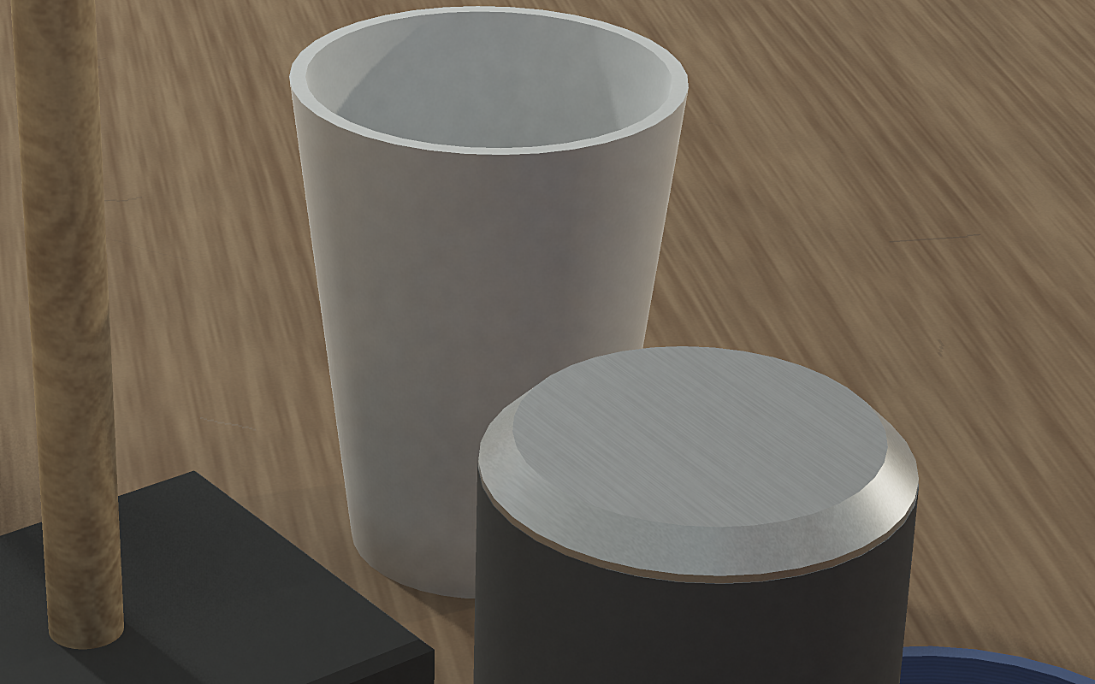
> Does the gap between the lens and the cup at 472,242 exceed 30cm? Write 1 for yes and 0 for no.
1
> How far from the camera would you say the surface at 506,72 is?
57.7cm
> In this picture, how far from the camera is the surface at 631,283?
54.1cm
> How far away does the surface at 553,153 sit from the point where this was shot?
51.1cm
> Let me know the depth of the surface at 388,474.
55.5cm
